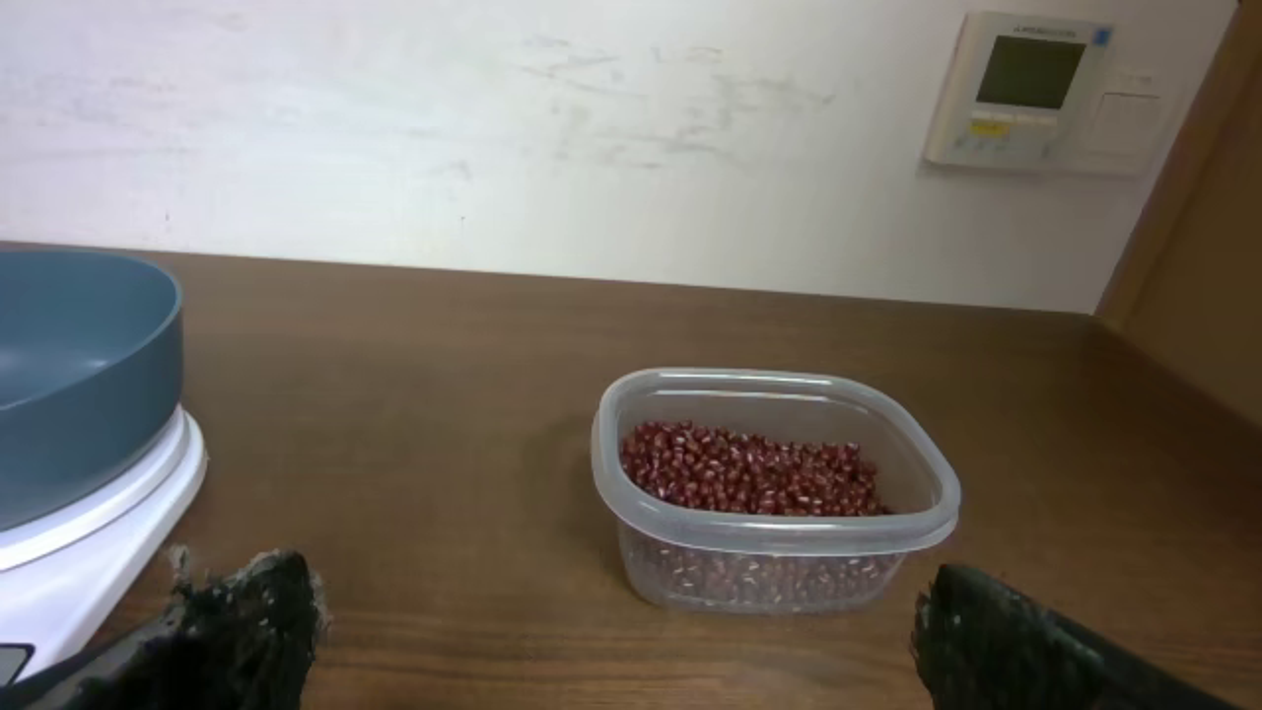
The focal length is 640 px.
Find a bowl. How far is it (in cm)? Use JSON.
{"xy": [734, 563], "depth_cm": 26.5}
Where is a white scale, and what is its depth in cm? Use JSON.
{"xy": [75, 555], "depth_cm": 26.3}
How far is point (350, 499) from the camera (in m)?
0.340
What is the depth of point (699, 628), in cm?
29.0
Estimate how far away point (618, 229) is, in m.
0.609
